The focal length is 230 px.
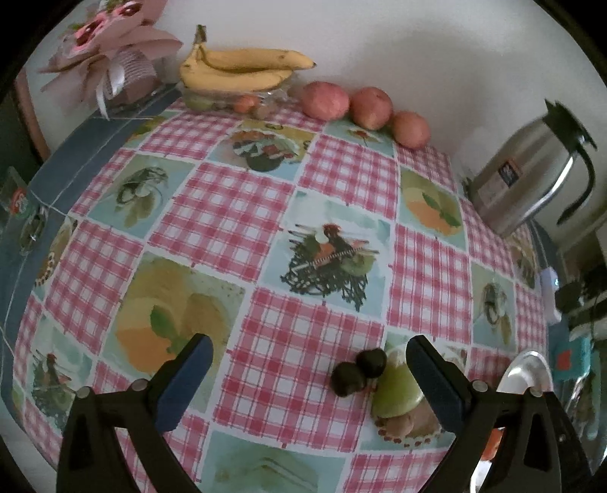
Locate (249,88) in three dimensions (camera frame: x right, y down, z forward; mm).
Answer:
(-83, -254, 253)

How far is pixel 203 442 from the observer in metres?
0.133

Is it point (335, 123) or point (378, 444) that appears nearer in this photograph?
point (378, 444)

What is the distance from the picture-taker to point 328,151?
0.287 m

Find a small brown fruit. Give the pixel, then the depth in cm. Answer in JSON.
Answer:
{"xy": [398, 425], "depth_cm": 14.9}

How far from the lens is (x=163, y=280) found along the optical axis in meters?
0.182

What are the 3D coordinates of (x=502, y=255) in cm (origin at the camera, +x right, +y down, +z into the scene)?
(32.0, -1.9, 28.5)

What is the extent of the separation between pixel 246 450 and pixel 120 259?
0.695 ft

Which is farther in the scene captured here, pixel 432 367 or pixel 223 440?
pixel 223 440

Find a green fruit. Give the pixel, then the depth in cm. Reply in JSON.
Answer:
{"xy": [396, 391], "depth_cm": 15.1}

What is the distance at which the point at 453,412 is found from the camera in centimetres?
5.8

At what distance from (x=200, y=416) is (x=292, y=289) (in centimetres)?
13.6

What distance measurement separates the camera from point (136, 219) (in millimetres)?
199

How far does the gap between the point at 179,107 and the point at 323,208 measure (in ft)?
1.088

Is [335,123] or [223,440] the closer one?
[223,440]

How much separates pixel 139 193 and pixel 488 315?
46.0 centimetres

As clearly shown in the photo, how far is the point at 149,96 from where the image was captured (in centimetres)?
30.2

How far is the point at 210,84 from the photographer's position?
0.238 metres

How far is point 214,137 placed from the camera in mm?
265
